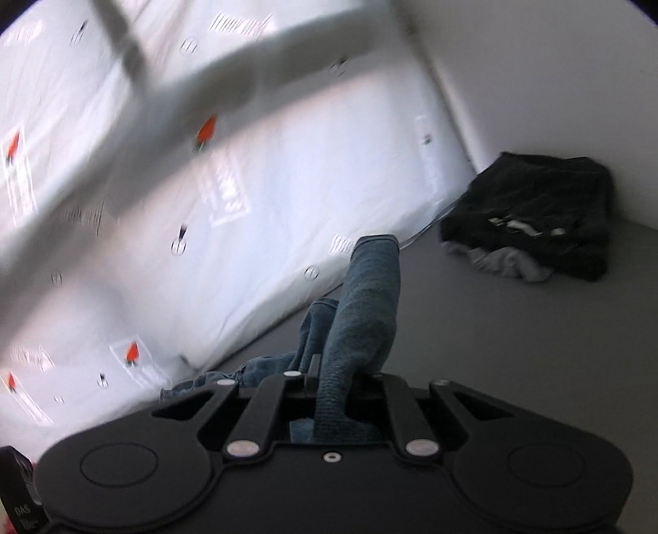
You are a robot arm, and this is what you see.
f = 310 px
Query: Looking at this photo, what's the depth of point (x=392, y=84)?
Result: 591 millimetres
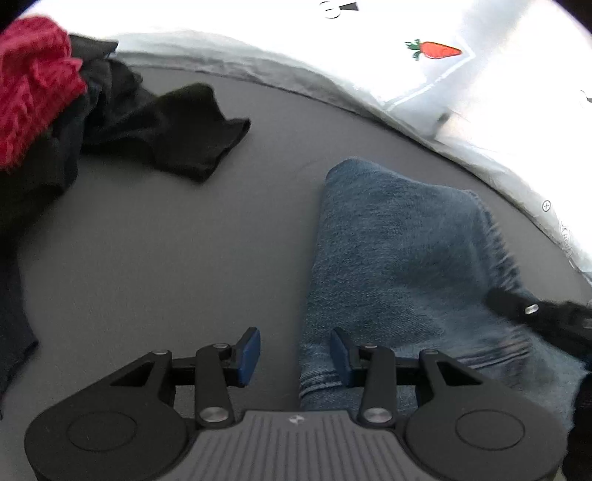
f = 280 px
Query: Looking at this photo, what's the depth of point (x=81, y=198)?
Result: 178 millimetres
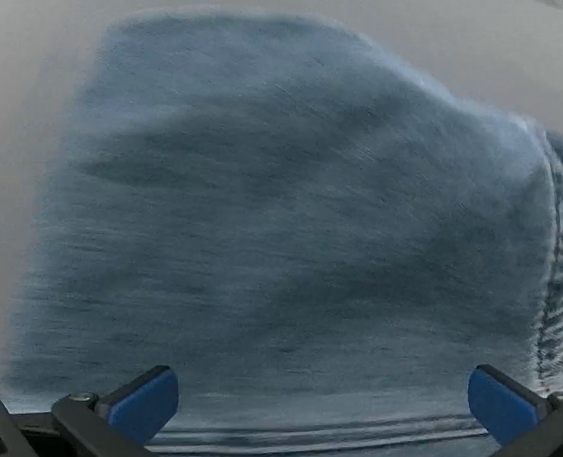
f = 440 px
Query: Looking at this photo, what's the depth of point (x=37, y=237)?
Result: 199 millimetres
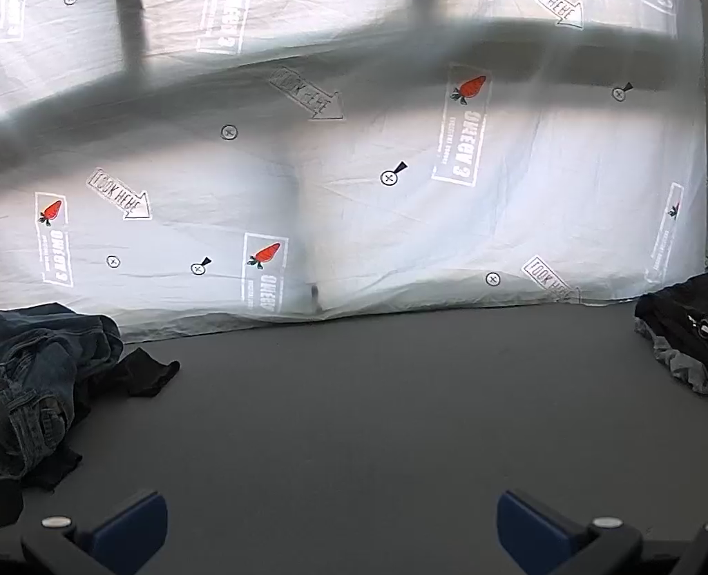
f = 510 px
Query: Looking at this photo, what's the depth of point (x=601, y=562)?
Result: 68 millimetres
